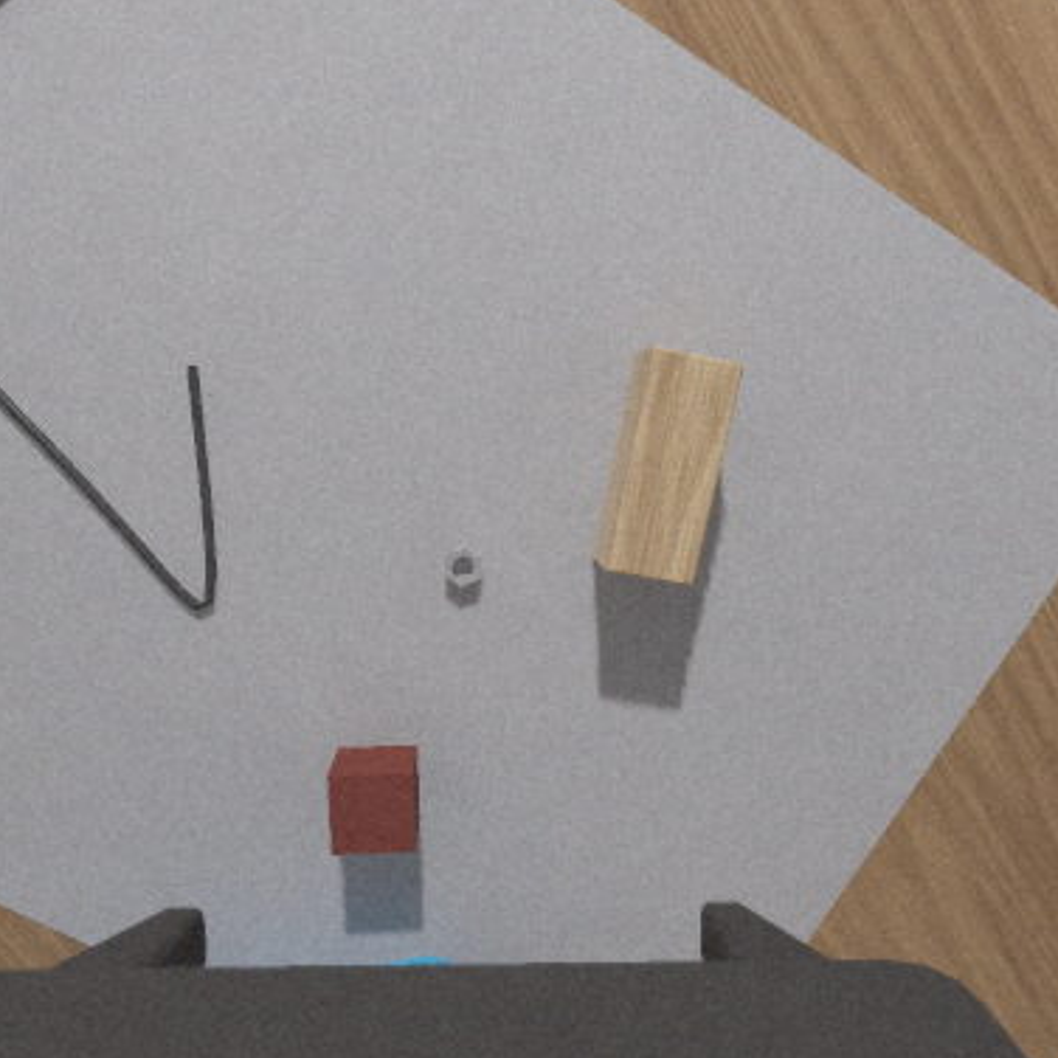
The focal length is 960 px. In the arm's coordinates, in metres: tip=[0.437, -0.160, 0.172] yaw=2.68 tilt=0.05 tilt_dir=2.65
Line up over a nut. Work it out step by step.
Nut: at (468, 578)
Going straight down, the gripper lands at: (463, 604)
Error right in the image: about 0.002 m
Error up in the image: about 0.011 m
Image right, in the arm's axes = (cos(yaw), sin(yaw)) = (cos(2.68), sin(2.68)) = (-0.895, 0.445)
Image up, in the arm's axes = (-sin(yaw), cos(yaw)) = (-0.445, -0.895)
Move = error right * image right + error up * image up = 0.002 * (-0.895, 0.445) + 0.011 * (-0.445, -0.895) = (-0.007, -0.009) m
New position = tip + move = (0.437, -0.160) + (-0.007, -0.009) = (0.430, -0.169) m
Distance to move = sqrt((-0.007)^2 + (-0.009)^2) = 0.011 m
Lined up to begin with (within 0.02 m)? 0.011 < 0.02, so yes
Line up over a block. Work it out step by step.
Block: at (372, 800)
Going straight down, the gripper lands at: (463, 604)
Error right in the image: about -0.033 m
Error up in the image: about -0.066 m
Image right, in the arm's axes = (cos(yaw), sin(yaw)) = (cos(2.68), sin(2.68)) = (-0.895, 0.445)
Image up, in the arm's axes = (-sin(yaw), cos(yaw)) = (-0.445, -0.895)
Move = error right * image right + error up * image up = -0.033 * (-0.895, 0.445) + (-0.066) * (-0.445, -0.895) = (0.059, 0.044) m
New position = tip + move = (0.437, -0.160) + (0.059, 0.044) = (0.496, -0.116) m
Distance to move = sqrt(0.059^2 + 0.044^2) = 0.074 m
Lined up to begin with (within 0.02 m)? 0.074 >= 0.02, so no
